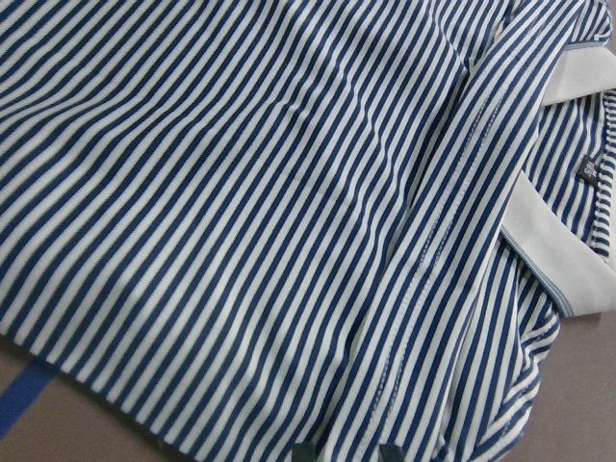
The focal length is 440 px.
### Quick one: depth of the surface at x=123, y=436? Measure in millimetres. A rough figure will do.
161 millimeters

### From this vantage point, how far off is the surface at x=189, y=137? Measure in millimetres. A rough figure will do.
194 millimeters

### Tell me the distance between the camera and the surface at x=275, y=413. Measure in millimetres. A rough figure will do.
170 millimeters

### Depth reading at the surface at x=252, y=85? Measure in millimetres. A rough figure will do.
215 millimeters

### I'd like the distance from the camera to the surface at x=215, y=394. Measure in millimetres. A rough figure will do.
166 millimeters

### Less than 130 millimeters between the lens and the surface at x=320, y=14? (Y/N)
N

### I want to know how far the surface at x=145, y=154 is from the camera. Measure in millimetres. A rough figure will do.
185 millimeters

